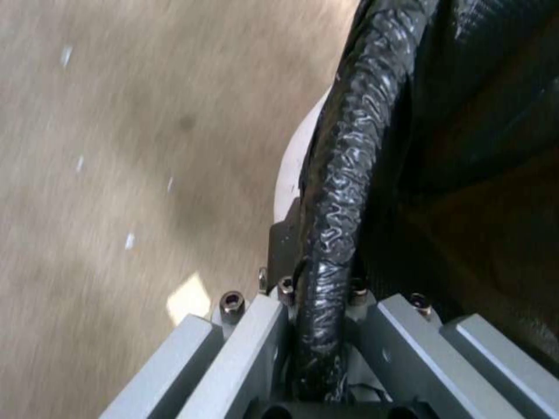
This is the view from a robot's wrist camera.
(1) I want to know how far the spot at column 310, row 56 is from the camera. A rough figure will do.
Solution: 0.39 m
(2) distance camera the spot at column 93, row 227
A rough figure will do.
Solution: 0.29 m
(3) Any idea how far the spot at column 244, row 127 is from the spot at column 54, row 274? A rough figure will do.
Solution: 0.23 m
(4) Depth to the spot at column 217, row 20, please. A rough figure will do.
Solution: 0.34 m
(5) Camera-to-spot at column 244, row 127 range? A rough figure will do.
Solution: 0.35 m
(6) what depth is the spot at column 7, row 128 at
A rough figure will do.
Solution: 0.27 m
